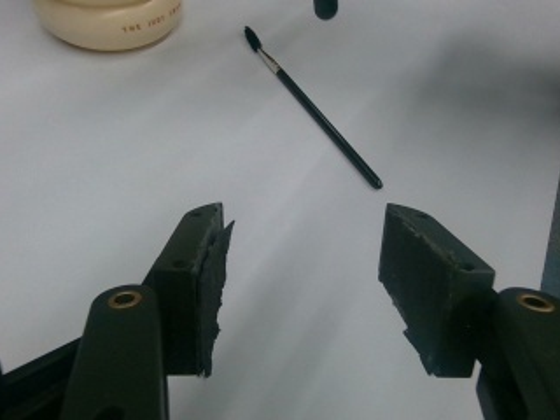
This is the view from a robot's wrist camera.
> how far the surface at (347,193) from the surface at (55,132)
Around 17.7 centimeters
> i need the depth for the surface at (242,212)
Around 20.7 centimeters
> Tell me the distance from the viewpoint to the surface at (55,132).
Around 22.1 centimeters
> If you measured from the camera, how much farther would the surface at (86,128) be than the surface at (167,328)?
Around 15.2 centimeters
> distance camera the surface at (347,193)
Around 22.3 centimeters
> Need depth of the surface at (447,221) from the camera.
Around 22.2 centimeters
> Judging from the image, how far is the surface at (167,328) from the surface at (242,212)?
Around 13.5 centimeters
